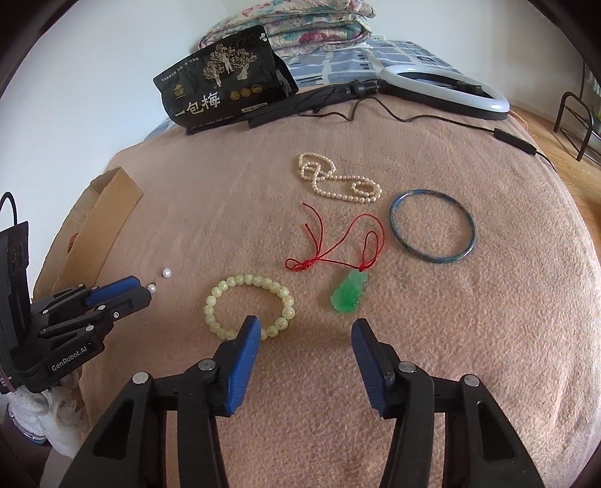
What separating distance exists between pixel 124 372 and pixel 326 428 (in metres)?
0.182

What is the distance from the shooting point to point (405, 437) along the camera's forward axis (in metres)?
0.043

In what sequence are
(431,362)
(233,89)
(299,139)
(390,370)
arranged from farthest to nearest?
(233,89) → (299,139) → (431,362) → (390,370)

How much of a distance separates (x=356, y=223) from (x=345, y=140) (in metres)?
0.122

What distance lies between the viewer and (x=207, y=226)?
8.14 inches

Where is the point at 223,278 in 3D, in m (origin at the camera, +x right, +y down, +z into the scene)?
(-0.061, 0.014, 0.172)

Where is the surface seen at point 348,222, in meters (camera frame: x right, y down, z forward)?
(0.034, -0.029, 0.170)

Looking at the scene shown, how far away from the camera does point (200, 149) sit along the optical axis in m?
0.311

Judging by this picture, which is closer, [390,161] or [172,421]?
[172,421]

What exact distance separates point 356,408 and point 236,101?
405 millimetres

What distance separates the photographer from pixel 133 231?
0.247 metres

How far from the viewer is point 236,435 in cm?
11.0

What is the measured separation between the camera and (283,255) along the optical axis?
0.553 feet

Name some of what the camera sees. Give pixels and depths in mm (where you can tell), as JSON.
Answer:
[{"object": "blue bangle", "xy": [431, 227]}, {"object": "pale bead bracelet", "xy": [248, 305]}, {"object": "pearl necklace", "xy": [338, 179]}, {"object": "green jade pendant", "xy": [349, 292], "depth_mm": 141}, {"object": "ring light", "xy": [447, 88]}]

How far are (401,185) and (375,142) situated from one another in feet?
0.245

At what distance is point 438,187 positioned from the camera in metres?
0.168

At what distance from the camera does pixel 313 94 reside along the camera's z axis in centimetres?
27.3

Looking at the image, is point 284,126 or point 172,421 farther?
point 284,126
